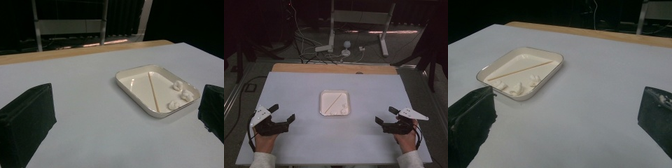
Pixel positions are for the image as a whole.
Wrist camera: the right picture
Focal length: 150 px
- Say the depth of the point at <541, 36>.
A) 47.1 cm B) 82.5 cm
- A
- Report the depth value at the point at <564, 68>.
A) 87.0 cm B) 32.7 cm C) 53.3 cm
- B
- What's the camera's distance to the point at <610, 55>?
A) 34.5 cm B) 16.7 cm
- A
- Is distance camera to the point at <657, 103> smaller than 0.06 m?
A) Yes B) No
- B
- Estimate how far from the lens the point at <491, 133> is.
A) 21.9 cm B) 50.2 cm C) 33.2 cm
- A
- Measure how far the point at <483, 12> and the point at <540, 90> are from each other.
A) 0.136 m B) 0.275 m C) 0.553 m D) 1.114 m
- D
